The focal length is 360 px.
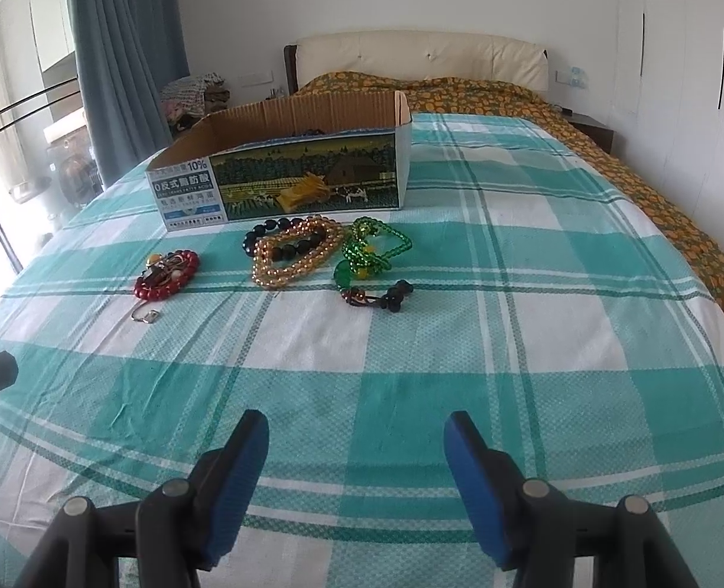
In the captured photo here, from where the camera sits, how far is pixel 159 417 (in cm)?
19.0

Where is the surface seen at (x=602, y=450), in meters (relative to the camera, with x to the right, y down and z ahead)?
(0.131, 0.081, 0.151)

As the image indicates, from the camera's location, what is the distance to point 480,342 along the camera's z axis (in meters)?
0.220

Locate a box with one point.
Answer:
(296, 174)

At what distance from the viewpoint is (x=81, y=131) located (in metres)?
1.784

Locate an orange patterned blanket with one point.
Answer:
[657,189]

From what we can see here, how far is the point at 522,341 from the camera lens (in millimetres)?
217

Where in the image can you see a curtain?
(113, 47)

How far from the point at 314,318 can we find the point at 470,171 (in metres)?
0.306

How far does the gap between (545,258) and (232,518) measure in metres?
0.298

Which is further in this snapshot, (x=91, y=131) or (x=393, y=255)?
(x=91, y=131)

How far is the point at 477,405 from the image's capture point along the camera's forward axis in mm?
186

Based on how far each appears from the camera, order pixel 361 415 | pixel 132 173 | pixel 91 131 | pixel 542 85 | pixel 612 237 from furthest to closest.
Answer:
pixel 542 85
pixel 91 131
pixel 132 173
pixel 612 237
pixel 361 415

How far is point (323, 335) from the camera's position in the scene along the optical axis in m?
0.236

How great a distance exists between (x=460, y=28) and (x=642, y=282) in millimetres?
2445

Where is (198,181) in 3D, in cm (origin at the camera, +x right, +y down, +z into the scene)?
(-17.1, -12.1, 34.3)

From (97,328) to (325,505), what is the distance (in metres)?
0.257

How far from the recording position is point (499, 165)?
45.1cm

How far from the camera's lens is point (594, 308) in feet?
0.767

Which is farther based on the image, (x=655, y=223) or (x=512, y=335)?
(x=655, y=223)
